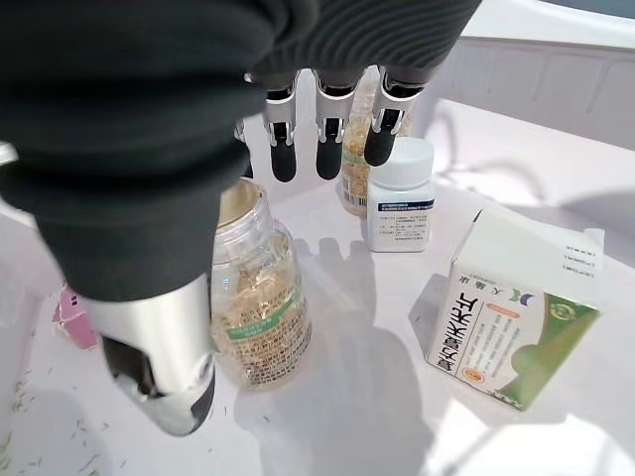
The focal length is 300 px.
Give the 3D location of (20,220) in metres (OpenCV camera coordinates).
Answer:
(-0.192, -0.014, 0.201)

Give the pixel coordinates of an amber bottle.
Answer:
[354, 178]

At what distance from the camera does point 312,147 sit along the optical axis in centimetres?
26.2

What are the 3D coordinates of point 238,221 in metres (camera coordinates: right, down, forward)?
(-0.026, -0.007, 0.108)

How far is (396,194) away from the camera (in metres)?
0.187

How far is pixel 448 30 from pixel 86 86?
0.075m

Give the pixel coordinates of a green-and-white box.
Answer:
[511,328]

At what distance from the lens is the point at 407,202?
0.187 m

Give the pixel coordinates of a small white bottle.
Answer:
(399, 208)

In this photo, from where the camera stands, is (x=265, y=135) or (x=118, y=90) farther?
(x=265, y=135)

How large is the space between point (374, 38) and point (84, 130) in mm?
62

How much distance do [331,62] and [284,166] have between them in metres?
0.068

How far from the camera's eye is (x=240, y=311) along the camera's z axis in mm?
124

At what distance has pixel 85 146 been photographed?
0.132ft

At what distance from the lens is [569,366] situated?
0.443ft

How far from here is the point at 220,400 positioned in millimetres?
149

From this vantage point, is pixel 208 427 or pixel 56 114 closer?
pixel 56 114

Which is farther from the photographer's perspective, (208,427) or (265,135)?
(265,135)

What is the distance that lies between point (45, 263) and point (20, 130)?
0.775ft

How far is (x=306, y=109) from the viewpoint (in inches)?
9.82
